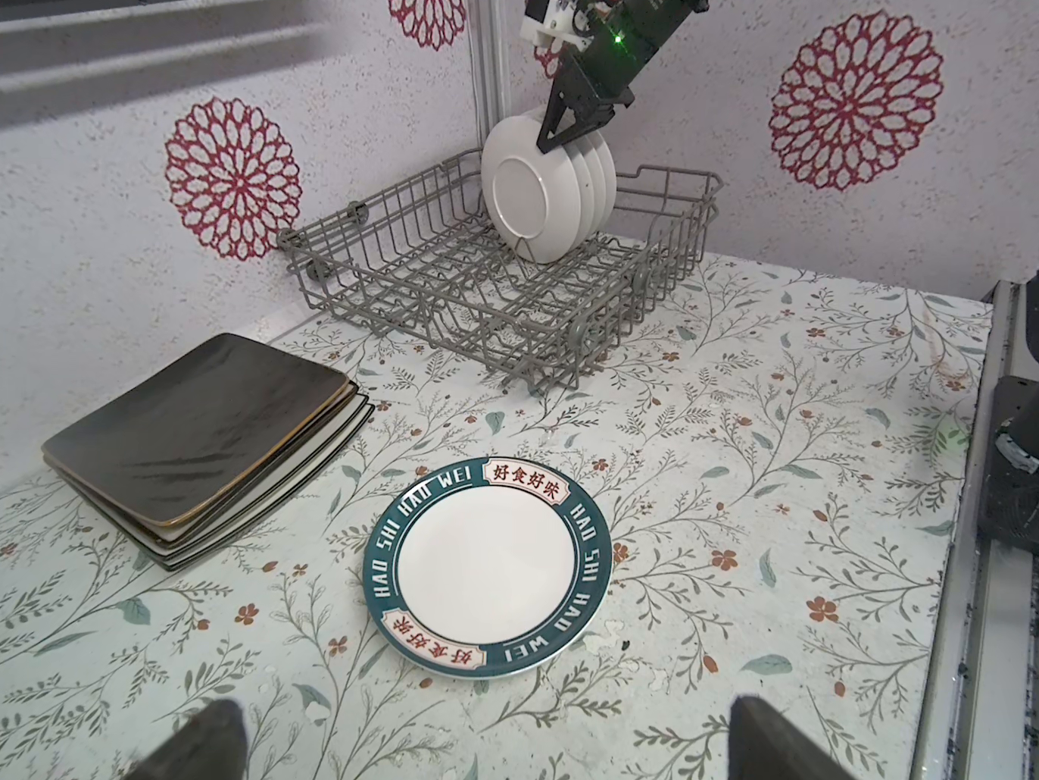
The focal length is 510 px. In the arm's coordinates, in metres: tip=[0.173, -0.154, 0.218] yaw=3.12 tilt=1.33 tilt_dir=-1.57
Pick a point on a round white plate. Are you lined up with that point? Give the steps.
Round white plate: at (488, 552)
Spot straight below the gripper: below the image
Offset right in the image ≈ -0.022 m
Offset up in the image ≈ 0.205 m
Image right, in the arm's axes = (cos(yaw), sin(yaw)) = (cos(3.12), sin(3.12)) = (-1.000, 0.022)
Image up, in the arm's axes = (-sin(yaw), cos(yaw)) = (-0.022, -1.000)
Move = offset right * image right + offset up * image up = -0.022 * (-1.000, 0.022) + 0.205 * (-0.022, -1.000) = (0.017, -0.205) m
Target = tip + move = (0.173, -0.154) + (0.017, -0.205) = (0.190, -0.359) m
Length of the move = sqrt(0.017^2 + (-0.205)^2) = 0.206 m
Lined up (within 0.02 m)? 0.206 >= 0.02, so no
